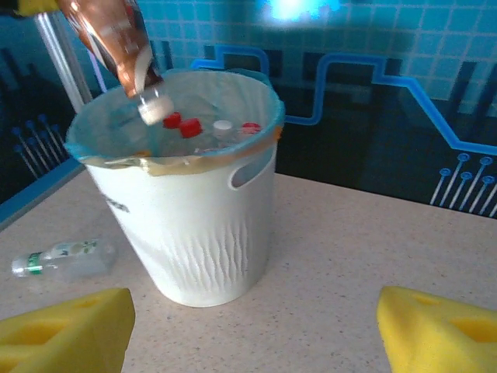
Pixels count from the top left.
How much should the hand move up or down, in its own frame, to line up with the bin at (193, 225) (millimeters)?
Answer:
119 mm down
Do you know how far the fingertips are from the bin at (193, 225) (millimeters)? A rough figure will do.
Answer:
approx 264 mm
